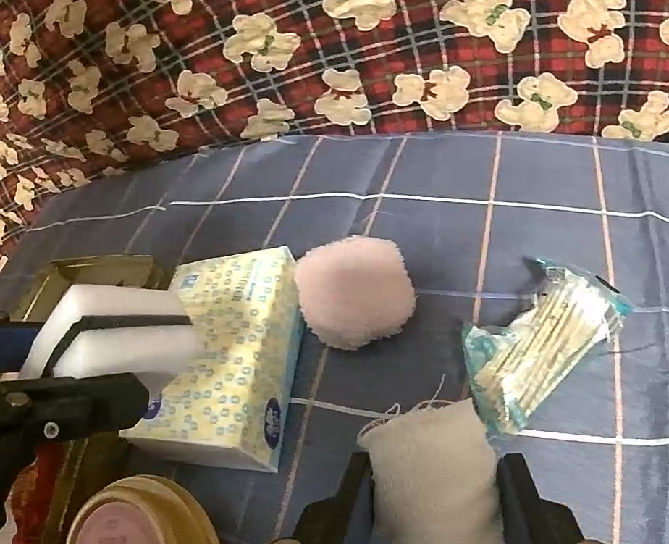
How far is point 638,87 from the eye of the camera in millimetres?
301

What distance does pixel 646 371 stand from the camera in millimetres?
204

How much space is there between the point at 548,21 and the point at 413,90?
14.2 cm

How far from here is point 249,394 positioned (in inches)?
8.59

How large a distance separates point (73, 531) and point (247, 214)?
29.6 centimetres

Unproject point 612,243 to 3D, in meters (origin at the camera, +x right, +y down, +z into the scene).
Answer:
(0.193, -0.027, 0.270)

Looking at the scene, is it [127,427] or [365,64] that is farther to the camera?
[365,64]

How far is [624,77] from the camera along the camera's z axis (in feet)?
0.99

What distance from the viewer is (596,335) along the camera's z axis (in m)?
0.21

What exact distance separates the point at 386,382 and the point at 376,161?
0.22 meters

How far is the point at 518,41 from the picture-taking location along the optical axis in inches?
12.60

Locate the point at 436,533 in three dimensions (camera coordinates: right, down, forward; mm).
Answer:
(21, 60, 87)

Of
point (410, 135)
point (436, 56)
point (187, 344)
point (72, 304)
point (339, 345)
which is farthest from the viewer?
point (410, 135)

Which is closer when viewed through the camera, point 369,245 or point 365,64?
point 369,245

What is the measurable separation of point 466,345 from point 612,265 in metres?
0.13

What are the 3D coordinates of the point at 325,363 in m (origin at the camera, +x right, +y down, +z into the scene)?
(-0.006, 0.056, 0.273)

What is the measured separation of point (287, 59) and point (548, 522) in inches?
16.28

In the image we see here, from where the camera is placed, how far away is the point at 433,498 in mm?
90

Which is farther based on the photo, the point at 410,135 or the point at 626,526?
the point at 410,135

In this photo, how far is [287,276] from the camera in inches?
10.75

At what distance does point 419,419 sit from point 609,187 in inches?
12.00

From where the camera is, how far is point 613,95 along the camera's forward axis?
12.58 inches

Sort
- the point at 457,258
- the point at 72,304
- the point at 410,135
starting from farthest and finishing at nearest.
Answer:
1. the point at 410,135
2. the point at 457,258
3. the point at 72,304
